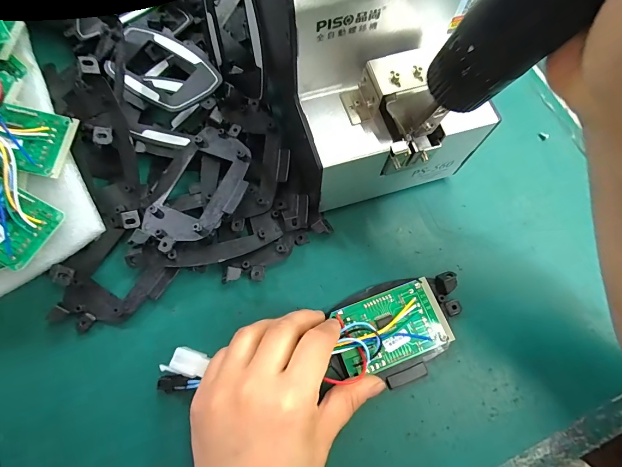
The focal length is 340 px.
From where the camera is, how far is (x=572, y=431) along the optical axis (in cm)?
23.5

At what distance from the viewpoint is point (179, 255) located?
253mm

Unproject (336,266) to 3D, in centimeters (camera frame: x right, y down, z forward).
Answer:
(2.0, 2.6, 27.0)

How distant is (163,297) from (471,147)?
257 mm

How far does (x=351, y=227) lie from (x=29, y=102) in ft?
0.93

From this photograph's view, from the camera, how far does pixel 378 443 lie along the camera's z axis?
22.9 cm

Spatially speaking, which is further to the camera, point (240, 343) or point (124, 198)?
point (124, 198)

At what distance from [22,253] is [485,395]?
1.120 feet

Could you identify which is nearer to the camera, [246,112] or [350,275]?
[350,275]

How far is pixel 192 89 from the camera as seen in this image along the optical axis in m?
0.29

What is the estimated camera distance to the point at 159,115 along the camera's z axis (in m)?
0.29

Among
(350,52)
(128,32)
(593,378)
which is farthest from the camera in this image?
(128,32)

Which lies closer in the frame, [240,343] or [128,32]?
[240,343]

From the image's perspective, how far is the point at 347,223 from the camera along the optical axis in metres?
0.28

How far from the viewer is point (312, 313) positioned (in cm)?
23.4

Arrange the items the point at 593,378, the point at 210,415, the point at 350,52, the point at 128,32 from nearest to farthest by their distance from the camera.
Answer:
the point at 210,415, the point at 350,52, the point at 593,378, the point at 128,32

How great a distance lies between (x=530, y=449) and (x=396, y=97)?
0.822 feet

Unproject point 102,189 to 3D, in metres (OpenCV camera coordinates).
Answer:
(-0.172, -0.036, 0.280)

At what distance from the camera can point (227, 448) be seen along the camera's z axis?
0.18m

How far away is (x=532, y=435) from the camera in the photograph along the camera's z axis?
234mm

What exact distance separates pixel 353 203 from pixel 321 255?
0.05 meters

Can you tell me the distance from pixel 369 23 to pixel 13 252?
0.28 metres

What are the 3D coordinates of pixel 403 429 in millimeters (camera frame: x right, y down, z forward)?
(64, 135, 234)
